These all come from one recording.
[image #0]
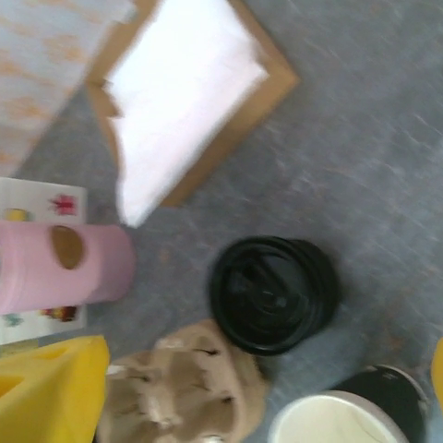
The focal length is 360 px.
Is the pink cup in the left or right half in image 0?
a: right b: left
b: left
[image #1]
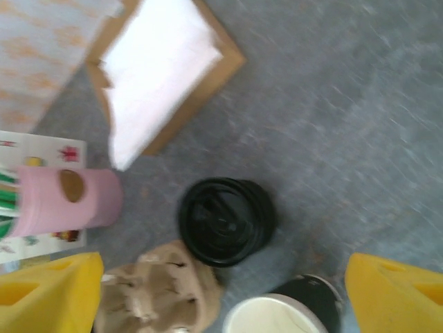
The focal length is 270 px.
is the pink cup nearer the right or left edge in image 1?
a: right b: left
b: left
